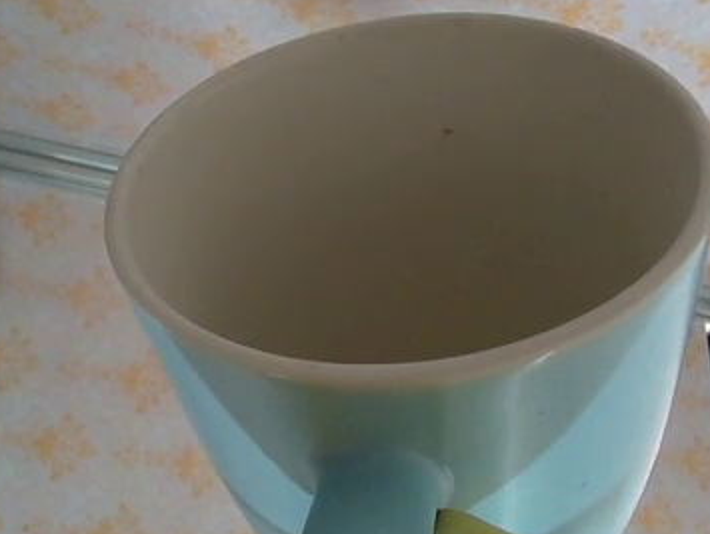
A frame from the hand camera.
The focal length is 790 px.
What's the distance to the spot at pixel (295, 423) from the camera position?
~87 mm

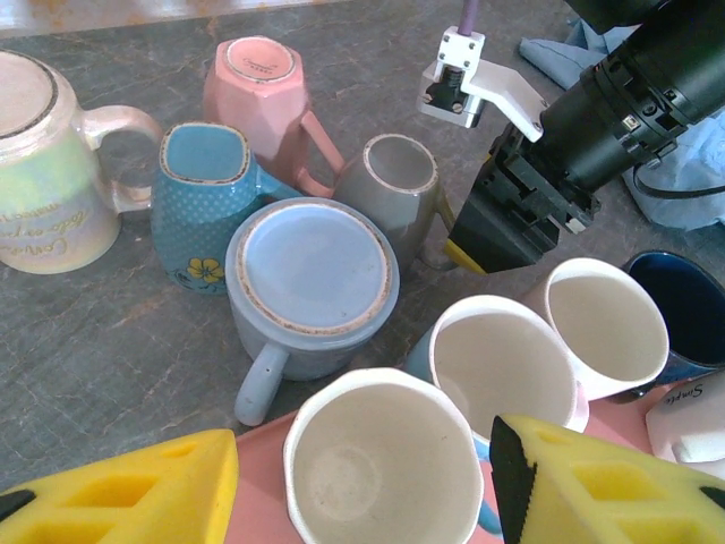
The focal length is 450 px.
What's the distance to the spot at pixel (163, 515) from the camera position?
~64 mm

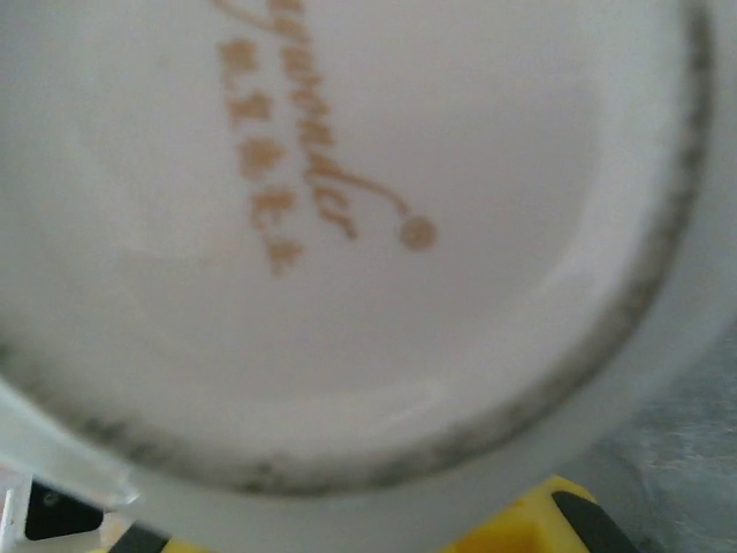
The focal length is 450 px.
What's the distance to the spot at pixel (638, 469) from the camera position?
~332 mm

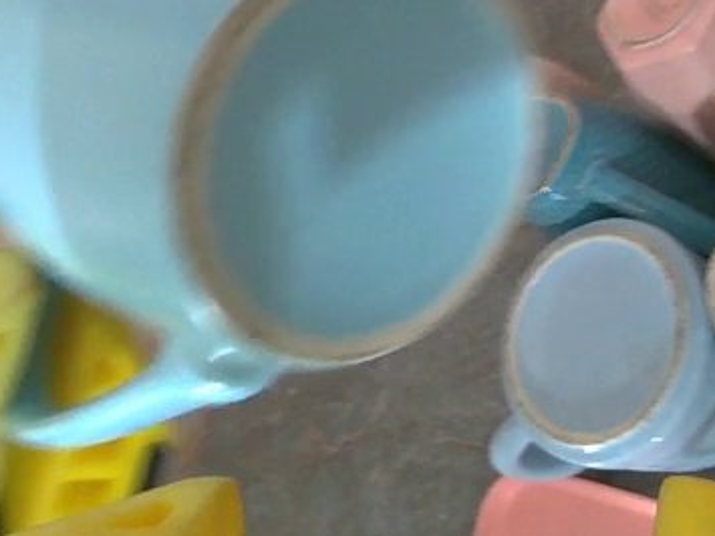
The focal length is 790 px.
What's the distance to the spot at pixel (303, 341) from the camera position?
~101 mm

